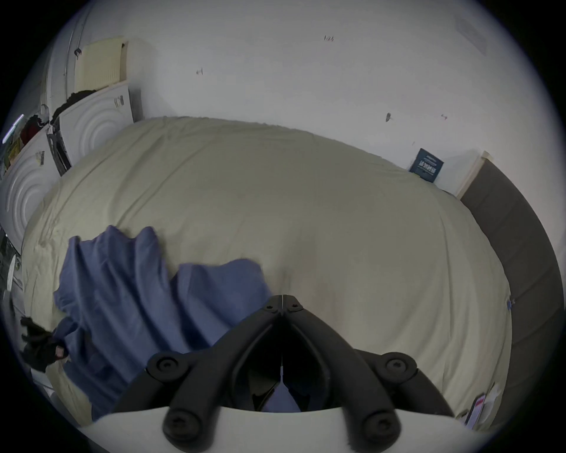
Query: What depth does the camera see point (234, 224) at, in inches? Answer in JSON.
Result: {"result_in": 9.5}
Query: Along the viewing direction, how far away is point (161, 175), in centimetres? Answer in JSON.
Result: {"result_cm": 30.0}
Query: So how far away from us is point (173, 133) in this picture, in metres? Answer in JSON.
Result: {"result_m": 0.481}
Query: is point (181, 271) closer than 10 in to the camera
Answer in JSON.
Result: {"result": true}
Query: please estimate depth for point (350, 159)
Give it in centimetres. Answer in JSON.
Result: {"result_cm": 49.5}
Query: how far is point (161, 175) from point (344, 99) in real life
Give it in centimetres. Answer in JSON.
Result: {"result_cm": 74.3}
